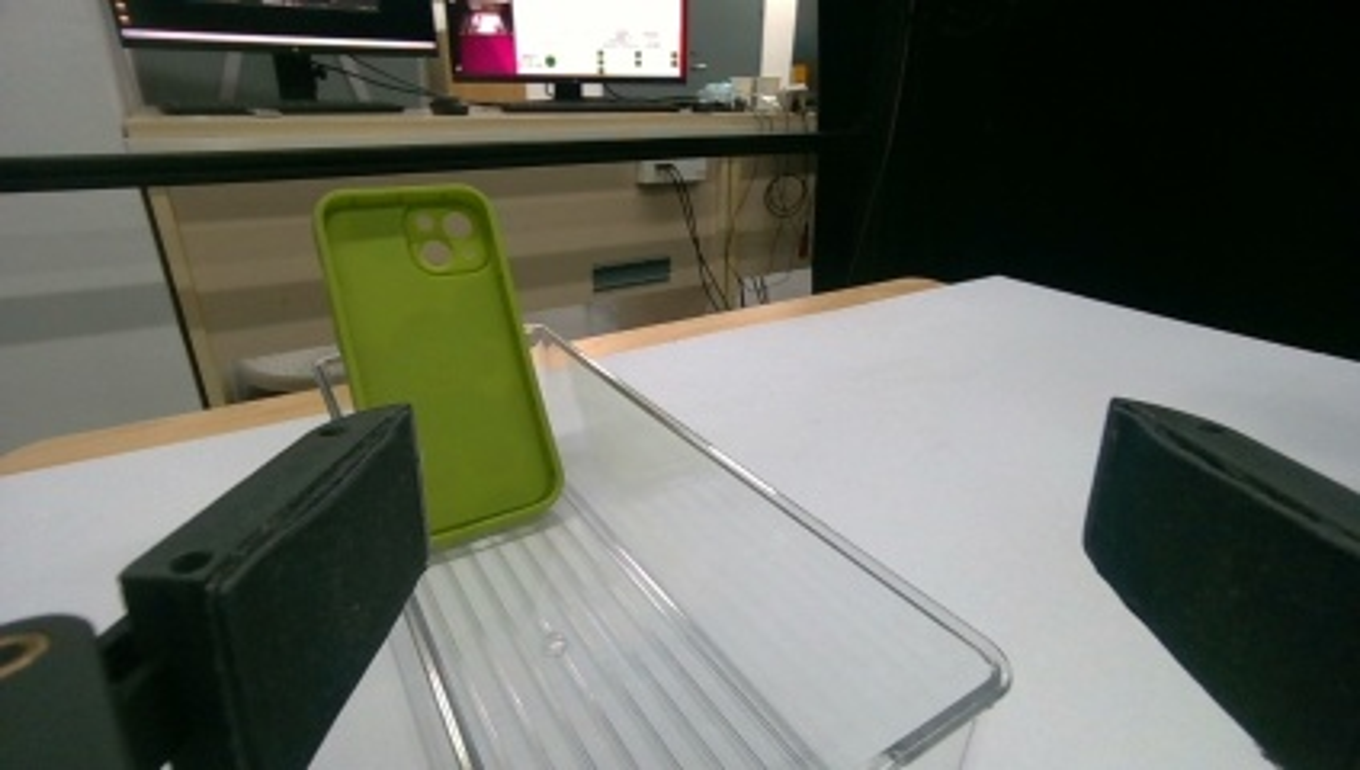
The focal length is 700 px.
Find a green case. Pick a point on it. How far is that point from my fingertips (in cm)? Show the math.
Where the fingertips would meet: pixel (741, 430), depth ≈ 11.4 cm
Green case: pixel (408, 239), depth ≈ 30.6 cm
Forward = object depth − fingertip depth = 30.6 − 11.4 = 19.2 cm
Right of the fingertips ≈ -13.0 cm
Down from the fingertips ≈ -7.1 cm
Straight-line distance = √(forward² + right² + down²) = √(19.2² + (-13.0)² + (-7.1)²) = 24.2 cm
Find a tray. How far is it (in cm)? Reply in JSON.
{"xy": [668, 630], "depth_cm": 24.5}
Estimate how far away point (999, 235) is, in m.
1.428
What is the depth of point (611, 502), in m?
0.321
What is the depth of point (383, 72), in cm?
182.4
